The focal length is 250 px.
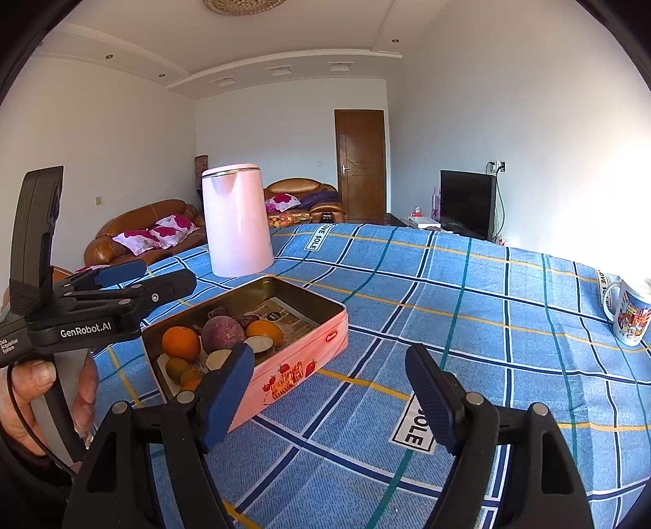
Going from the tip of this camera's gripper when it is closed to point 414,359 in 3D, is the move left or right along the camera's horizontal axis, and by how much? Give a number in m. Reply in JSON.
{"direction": "right", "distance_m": 0.037}

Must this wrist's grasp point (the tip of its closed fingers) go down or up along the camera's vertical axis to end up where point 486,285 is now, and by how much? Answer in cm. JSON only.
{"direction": "up", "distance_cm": 2.9}

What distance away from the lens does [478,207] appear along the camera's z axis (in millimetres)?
1430

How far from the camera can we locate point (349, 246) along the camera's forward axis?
0.50 metres

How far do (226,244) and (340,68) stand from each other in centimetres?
425.9

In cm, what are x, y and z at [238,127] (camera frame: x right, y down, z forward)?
(-160.5, -271.1, 362.6)

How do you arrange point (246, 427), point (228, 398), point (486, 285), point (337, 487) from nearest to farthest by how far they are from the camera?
point (228, 398), point (337, 487), point (246, 427), point (486, 285)

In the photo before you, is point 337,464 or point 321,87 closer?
point 337,464

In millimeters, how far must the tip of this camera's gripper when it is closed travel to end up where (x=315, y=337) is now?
97

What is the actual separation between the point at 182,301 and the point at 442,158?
2.59m

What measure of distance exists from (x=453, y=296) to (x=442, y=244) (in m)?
0.12

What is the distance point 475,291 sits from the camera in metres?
0.35

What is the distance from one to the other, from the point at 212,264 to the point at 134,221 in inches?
100.83

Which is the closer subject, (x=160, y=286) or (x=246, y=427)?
(x=160, y=286)

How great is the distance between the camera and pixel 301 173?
4040mm

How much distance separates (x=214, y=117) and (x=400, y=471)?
16.568 feet

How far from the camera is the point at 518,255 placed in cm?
35.5

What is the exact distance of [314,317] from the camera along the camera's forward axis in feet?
1.02

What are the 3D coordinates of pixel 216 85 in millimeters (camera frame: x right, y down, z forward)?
(-1924, -3350, 2985)

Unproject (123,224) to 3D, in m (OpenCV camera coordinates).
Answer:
(-2.160, -0.584, 1.917)

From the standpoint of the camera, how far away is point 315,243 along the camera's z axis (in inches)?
21.01

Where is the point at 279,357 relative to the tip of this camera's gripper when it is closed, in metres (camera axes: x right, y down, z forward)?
(-0.042, 0.027, 0.068)

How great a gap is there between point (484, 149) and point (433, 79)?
125.0 cm

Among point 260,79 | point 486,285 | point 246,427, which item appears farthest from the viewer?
point 260,79

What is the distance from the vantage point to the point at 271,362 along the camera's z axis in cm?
19.2

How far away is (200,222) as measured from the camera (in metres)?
3.08

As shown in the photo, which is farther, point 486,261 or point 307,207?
point 307,207
